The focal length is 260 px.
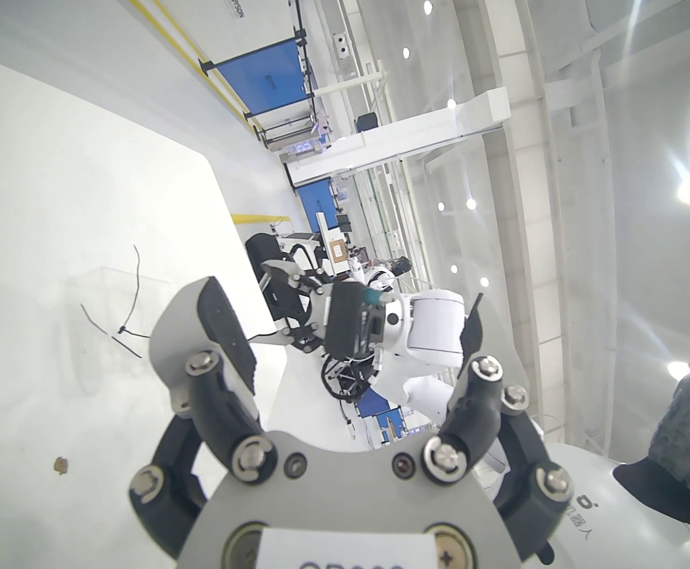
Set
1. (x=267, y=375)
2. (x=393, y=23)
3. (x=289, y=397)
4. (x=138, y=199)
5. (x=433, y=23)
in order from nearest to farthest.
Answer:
1. (x=138, y=199)
2. (x=267, y=375)
3. (x=289, y=397)
4. (x=433, y=23)
5. (x=393, y=23)

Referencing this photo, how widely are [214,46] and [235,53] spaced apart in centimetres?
23.4

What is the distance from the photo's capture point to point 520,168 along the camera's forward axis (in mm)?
3462

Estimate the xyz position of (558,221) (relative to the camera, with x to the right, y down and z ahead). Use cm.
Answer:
(296.9, -90.2, 355.8)

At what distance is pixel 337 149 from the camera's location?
4.452 meters

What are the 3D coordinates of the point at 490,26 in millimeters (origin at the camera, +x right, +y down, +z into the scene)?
(1695, -3152, 2863)

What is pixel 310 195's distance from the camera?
548.8 centimetres

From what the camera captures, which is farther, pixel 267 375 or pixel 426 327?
pixel 267 375

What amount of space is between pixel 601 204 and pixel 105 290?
13.845 feet

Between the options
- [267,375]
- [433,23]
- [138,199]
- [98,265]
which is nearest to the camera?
[98,265]

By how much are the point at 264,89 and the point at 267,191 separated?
133.3 cm

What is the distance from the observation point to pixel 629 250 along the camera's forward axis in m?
2.638

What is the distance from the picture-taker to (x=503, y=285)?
15.001 feet

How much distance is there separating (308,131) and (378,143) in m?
1.347

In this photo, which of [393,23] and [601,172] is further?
[393,23]

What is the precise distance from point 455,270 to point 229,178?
15.025 ft

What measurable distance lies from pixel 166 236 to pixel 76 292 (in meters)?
0.183

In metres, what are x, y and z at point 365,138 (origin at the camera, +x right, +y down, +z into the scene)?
(0.254, -2.471, 4.287)

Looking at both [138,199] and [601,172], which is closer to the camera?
[138,199]

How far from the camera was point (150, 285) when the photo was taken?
1.087 feet

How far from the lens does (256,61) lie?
2.773 meters

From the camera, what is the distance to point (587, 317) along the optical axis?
11.503 feet

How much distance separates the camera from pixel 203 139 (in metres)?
2.261
